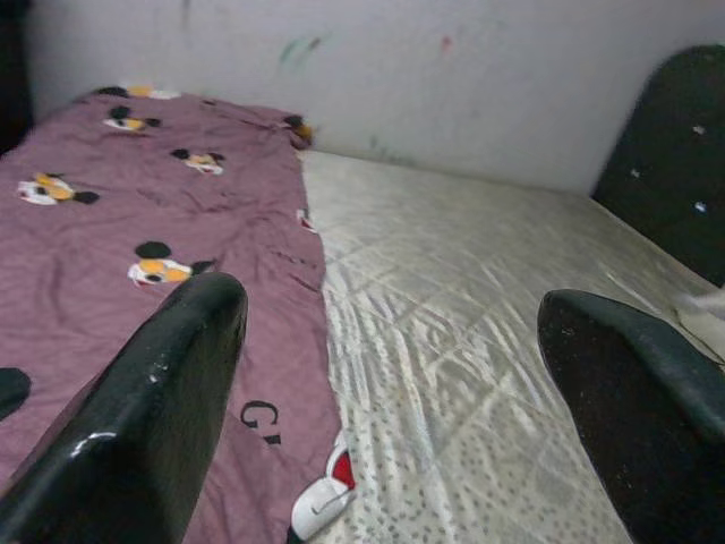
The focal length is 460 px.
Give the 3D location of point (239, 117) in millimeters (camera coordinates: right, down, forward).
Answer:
(-368, -445, 1348)

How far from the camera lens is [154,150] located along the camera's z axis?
1.103 m

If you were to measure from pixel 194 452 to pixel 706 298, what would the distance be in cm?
120.3

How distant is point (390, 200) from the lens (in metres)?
1.269

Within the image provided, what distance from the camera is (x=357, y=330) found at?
750mm

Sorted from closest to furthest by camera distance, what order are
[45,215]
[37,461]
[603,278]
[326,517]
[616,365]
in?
1. [37,461]
2. [616,365]
3. [326,517]
4. [45,215]
5. [603,278]

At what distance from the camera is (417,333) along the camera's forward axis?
0.781 metres

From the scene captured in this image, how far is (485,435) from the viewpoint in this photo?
619mm

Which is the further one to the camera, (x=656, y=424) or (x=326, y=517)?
(x=326, y=517)

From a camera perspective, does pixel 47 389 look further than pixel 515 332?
No

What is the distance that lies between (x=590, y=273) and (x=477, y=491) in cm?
79.7

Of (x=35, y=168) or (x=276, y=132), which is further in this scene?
(x=276, y=132)

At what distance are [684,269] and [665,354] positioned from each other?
5.073 ft

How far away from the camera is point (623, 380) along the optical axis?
7.3 cm

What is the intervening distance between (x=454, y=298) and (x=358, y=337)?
253 mm

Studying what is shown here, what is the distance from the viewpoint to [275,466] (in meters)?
0.470

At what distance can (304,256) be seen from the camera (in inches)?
34.63

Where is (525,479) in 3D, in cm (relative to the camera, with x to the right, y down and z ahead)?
(19.9, 26.2, 57.2)

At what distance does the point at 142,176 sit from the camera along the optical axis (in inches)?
38.95

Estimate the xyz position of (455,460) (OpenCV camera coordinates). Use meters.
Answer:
(0.113, 0.239, 0.575)

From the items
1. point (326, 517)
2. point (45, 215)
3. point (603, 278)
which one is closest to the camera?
point (326, 517)

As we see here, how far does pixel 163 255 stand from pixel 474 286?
60.0cm

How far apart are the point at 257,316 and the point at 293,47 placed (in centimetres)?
98.1
